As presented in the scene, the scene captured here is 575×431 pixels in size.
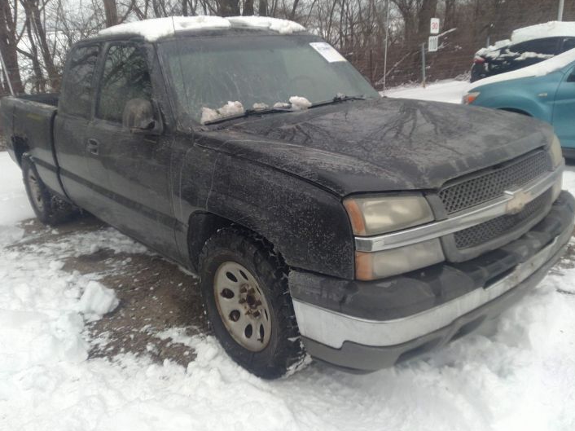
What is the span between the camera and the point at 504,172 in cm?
224

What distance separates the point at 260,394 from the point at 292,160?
121cm

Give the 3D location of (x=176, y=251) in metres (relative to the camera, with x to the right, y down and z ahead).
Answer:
(-0.71, 0.23, 3.00)

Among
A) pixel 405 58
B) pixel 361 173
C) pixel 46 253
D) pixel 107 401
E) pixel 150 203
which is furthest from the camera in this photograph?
pixel 405 58

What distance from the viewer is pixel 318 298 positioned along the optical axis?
6.48 ft

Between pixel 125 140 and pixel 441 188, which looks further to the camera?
pixel 125 140

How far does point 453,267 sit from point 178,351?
172 cm

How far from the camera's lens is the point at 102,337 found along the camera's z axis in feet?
10.0

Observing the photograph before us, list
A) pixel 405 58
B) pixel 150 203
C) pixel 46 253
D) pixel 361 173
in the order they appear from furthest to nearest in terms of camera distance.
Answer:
pixel 405 58
pixel 46 253
pixel 150 203
pixel 361 173

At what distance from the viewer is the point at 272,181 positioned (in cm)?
214

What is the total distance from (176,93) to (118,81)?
80cm

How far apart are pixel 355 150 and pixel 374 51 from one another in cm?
1434

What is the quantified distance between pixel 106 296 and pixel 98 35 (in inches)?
82.4

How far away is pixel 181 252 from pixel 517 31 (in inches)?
501

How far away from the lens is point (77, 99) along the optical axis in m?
3.86

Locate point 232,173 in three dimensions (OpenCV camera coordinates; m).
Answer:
(-0.28, -0.21, 2.35)

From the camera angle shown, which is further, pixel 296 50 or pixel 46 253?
pixel 46 253

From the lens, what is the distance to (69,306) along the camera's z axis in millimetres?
3367

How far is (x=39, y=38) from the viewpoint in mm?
12164

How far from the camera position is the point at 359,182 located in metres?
1.91

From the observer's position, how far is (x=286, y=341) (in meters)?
2.26

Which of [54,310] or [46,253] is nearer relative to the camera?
[54,310]

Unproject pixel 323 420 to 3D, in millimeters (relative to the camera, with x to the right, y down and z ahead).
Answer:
(178, 1002, 2299)
